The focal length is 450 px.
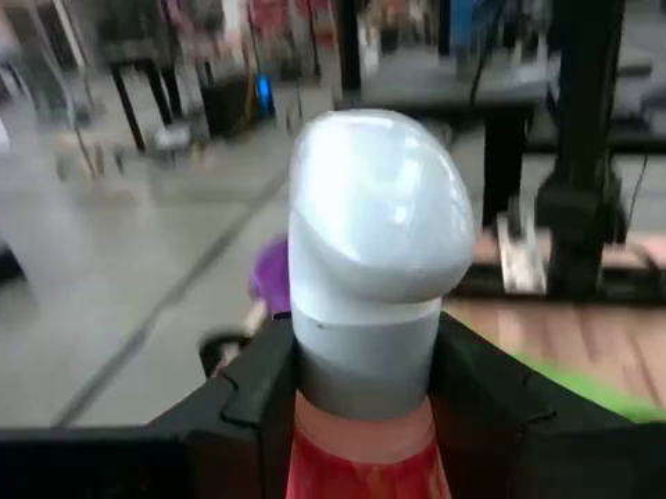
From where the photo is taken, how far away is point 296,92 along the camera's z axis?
5287mm

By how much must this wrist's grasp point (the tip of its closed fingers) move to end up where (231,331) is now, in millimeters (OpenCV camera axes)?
(-128, 78, 418)

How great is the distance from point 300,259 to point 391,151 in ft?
0.086

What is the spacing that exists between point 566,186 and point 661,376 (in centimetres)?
21.1

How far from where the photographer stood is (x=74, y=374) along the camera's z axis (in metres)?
1.790

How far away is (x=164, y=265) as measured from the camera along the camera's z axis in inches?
96.62

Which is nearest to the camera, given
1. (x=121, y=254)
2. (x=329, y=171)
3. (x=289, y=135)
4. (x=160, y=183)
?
(x=329, y=171)

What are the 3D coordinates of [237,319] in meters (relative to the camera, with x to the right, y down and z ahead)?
(-0.424, 0.312, 1.985)

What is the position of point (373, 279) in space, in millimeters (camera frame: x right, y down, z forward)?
(7, 5, 77)

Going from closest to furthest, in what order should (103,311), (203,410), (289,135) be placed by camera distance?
(203,410) → (103,311) → (289,135)

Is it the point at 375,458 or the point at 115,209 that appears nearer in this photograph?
the point at 375,458

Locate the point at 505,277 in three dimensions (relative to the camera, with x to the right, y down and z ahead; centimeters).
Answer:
(22.1, 3.7, 58.3)

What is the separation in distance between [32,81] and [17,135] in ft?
5.560

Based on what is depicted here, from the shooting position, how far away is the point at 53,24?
14.498 feet

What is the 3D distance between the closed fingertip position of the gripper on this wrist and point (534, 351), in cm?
45.4

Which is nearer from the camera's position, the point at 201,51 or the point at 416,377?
the point at 416,377

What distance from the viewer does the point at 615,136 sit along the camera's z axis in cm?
85.8

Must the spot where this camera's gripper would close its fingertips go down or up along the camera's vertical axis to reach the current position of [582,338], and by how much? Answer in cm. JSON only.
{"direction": "down", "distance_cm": 8.0}

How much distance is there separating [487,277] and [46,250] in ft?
9.762

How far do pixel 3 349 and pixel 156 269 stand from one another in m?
0.780

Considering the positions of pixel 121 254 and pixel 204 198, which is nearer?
pixel 121 254

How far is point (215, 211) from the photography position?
117.86 inches

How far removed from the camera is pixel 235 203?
307.2 centimetres

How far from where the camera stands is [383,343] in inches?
3.30

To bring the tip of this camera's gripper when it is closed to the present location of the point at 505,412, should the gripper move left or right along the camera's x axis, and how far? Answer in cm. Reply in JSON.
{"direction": "right", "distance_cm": 1.8}

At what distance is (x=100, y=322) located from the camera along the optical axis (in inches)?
81.72

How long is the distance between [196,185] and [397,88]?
267.3cm
